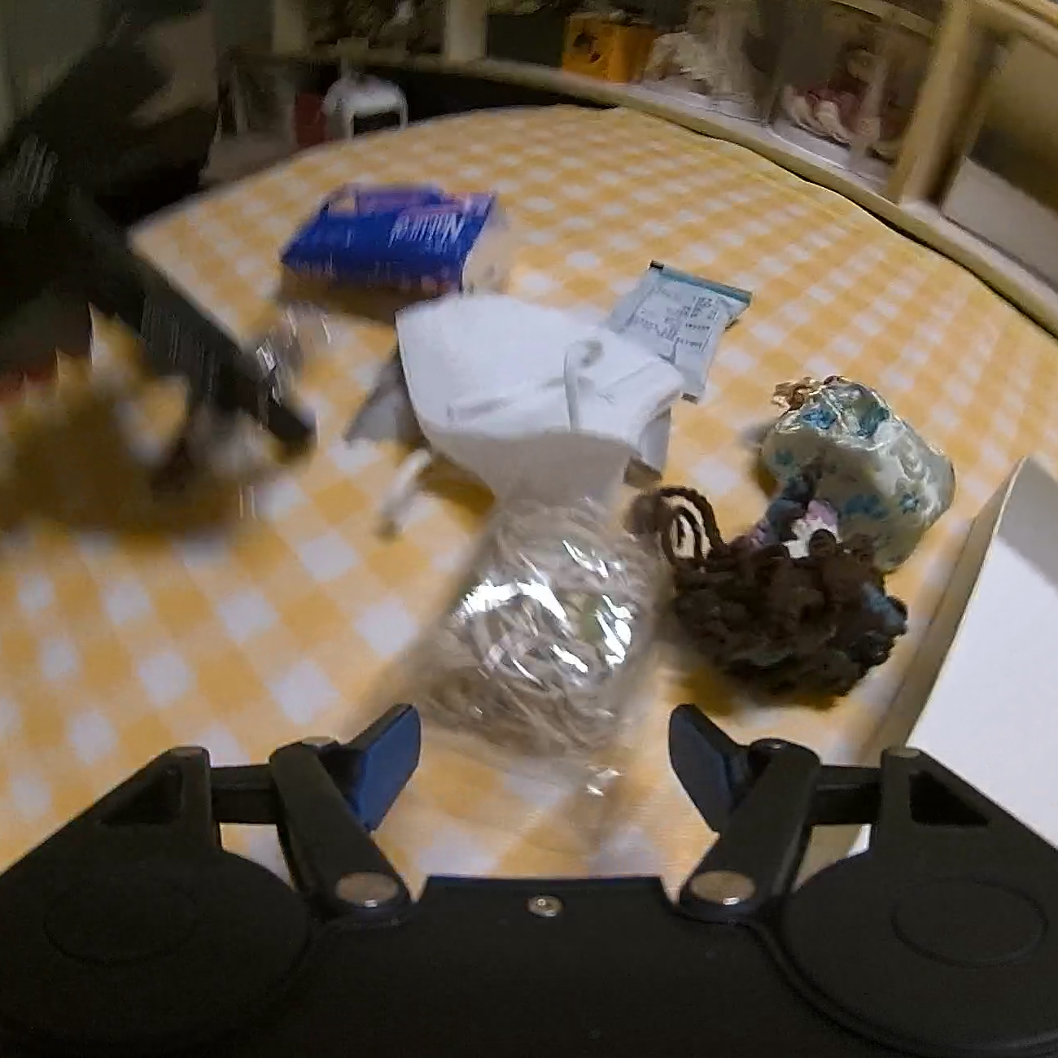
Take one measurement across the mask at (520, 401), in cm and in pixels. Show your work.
Real size: about 12.0 cm
Endpoints: (404, 372), (661, 438)
Apparent size = sqrt((661 - 404)^2 + (438 - 372)^2) = 265 px
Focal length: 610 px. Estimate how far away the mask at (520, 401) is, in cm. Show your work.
Depth = focal length * real size / apparent size = 610 * 12.0 / 265 = 27.6 cm
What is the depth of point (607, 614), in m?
0.194
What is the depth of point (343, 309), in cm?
31.4
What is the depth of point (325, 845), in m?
0.061
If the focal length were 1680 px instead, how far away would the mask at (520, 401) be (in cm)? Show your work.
Depth = focal length * real size / apparent size = 1680 * 12.0 / 265 = 76.1 cm
